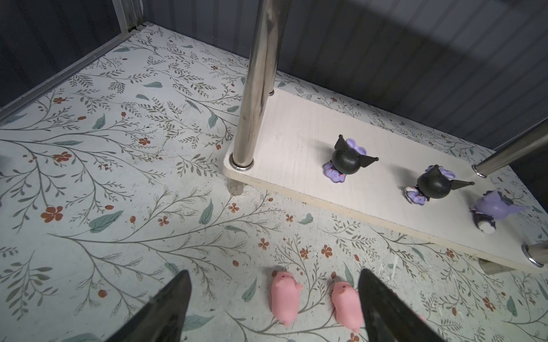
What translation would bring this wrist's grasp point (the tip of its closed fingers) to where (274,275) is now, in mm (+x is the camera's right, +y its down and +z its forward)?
(1, 70, 145)

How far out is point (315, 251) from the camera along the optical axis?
0.885 feet

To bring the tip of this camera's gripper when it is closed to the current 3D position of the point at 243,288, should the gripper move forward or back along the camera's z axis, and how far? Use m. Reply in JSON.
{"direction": "forward", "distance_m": 0.127}

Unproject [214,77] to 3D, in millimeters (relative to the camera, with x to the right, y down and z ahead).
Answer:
(-132, -193, 427)

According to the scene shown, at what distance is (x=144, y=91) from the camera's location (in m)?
0.345

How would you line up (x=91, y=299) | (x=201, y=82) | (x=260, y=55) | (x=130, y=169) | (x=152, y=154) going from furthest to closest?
(x=201, y=82) → (x=152, y=154) → (x=130, y=169) → (x=91, y=299) → (x=260, y=55)

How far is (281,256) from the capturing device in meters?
0.254

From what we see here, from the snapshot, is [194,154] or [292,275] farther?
[194,154]

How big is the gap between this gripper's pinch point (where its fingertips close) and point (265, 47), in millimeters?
137

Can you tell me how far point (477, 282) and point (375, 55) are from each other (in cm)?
49.9

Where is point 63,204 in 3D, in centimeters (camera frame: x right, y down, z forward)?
(-23.9, 3.5, 21.7)

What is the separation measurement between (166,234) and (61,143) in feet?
0.614

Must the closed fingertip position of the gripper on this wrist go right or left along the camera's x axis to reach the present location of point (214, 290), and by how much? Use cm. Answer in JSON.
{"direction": "left", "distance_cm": 6.6}

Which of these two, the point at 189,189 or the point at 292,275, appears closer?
the point at 292,275

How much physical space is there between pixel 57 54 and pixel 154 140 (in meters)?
0.288

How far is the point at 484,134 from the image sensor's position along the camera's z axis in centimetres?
62.6

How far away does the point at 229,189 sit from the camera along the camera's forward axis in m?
0.281

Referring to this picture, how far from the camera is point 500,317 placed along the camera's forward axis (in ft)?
0.966

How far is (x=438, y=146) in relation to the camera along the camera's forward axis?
546mm

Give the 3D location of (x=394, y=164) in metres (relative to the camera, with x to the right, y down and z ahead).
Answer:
(0.204, -0.010, 0.326)

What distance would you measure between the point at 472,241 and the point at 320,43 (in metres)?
0.493

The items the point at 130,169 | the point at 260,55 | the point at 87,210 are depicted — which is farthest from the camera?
the point at 130,169

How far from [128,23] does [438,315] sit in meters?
0.843

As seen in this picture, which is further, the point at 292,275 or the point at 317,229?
the point at 317,229

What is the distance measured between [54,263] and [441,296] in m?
0.483

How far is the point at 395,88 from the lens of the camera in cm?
55.6

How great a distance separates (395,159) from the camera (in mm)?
334
